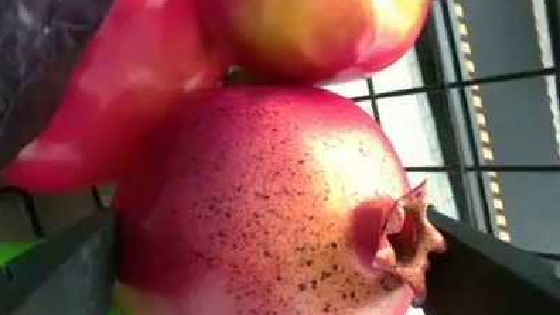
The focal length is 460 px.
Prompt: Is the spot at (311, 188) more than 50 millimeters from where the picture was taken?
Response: Yep

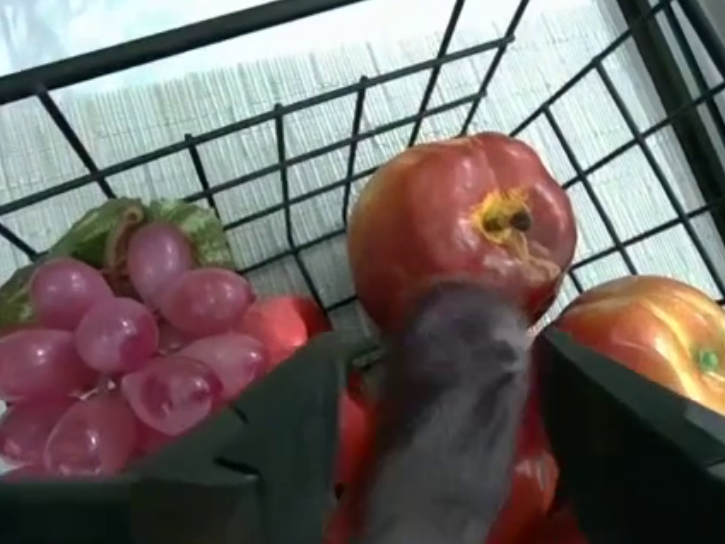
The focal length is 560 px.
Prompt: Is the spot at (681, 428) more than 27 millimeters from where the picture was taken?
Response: Yep

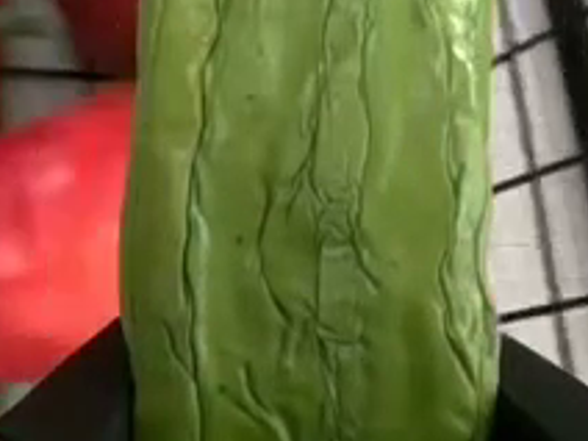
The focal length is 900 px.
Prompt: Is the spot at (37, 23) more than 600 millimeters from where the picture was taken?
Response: Nope

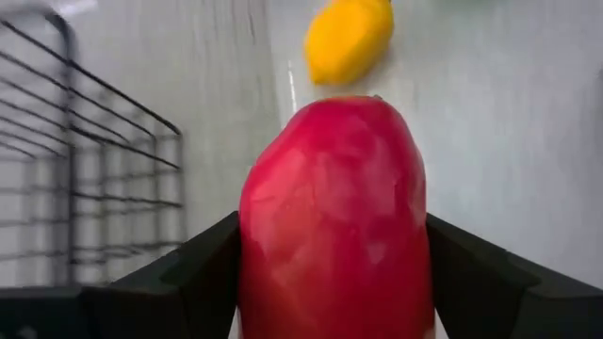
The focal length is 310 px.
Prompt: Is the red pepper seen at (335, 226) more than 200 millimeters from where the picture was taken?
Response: Nope

